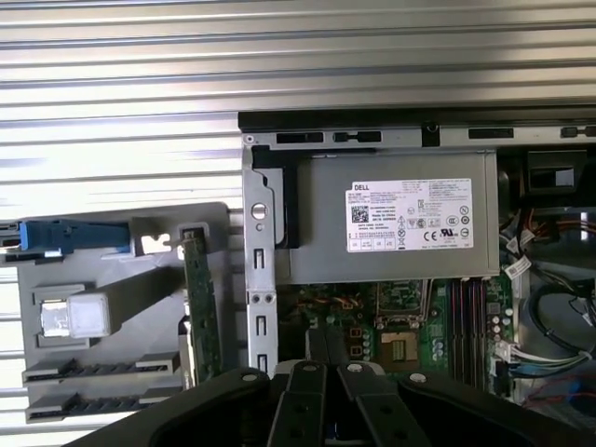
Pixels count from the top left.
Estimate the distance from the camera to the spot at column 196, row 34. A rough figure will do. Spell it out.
Thirty-seven centimetres
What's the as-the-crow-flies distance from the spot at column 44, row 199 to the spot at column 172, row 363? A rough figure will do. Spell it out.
Twenty-one centimetres
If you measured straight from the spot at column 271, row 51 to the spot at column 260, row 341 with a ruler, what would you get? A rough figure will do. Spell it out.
Thirty centimetres
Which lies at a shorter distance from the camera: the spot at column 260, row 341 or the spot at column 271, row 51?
The spot at column 260, row 341
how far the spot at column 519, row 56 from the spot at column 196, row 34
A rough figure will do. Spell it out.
Thirty-three centimetres
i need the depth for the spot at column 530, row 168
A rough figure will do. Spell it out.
Twenty-three centimetres
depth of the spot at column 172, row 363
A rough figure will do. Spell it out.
Thirty-five centimetres
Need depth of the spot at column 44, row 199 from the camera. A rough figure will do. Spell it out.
Thirty-eight centimetres
